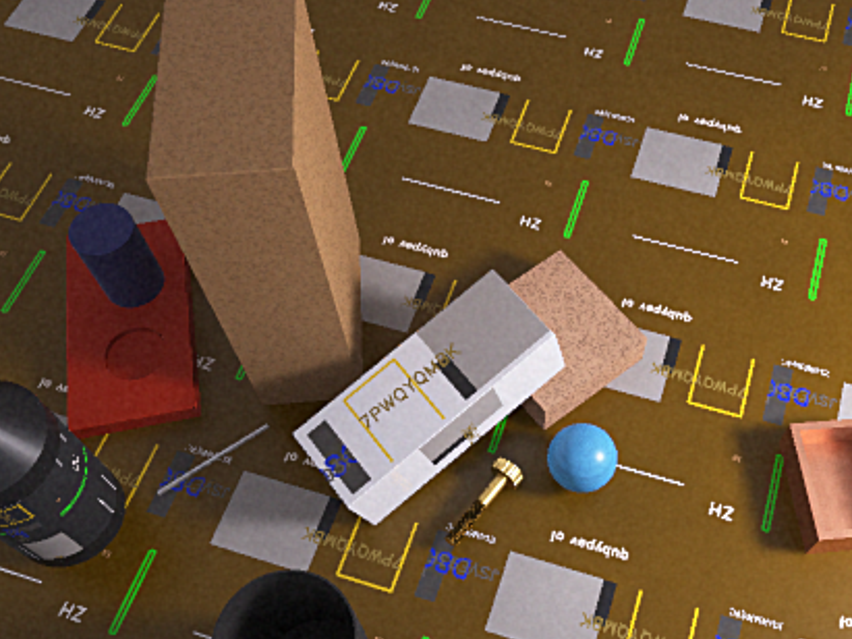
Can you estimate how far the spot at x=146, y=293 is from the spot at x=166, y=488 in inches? 5.0 inches
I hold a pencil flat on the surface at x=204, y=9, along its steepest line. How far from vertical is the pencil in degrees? 90 degrees
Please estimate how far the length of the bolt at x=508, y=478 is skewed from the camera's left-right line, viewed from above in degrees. 50 degrees
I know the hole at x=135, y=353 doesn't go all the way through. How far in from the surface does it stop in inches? 0.2 inches
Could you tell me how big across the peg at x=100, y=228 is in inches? 1.5 inches
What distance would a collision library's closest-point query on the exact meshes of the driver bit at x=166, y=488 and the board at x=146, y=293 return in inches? 1.1 inches
